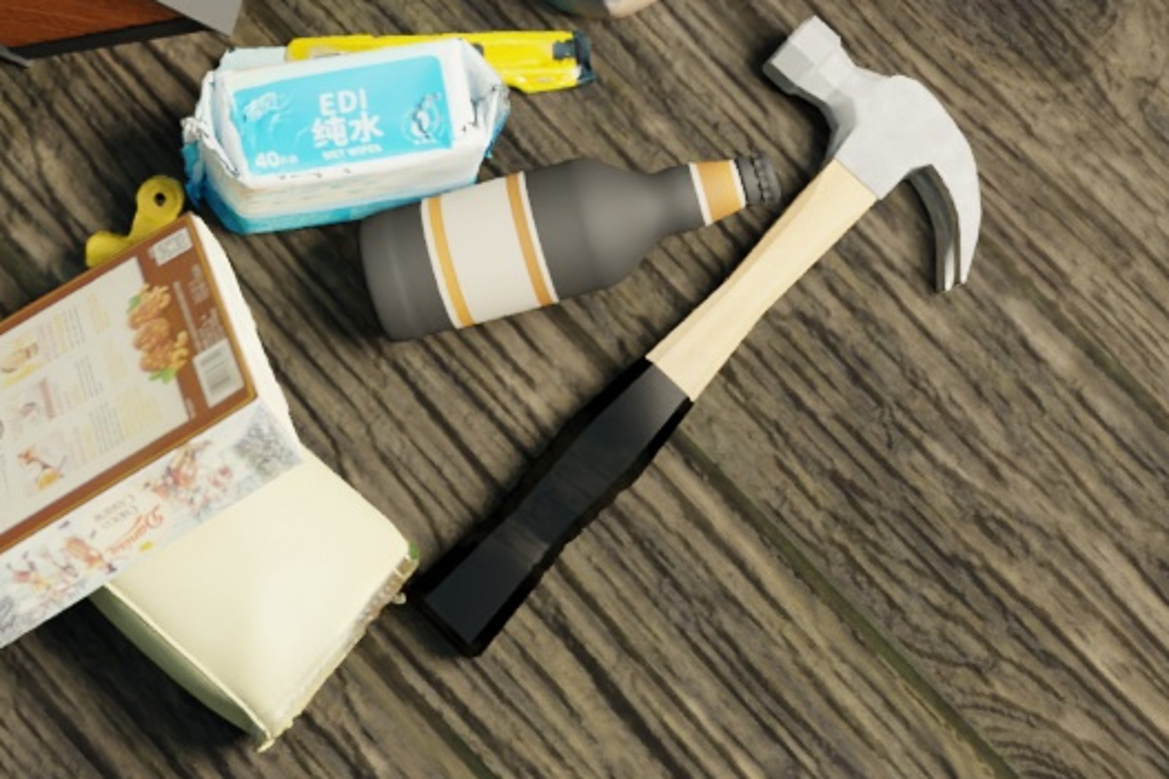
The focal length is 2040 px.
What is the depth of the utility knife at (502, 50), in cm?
95.3
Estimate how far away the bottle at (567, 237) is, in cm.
89.1
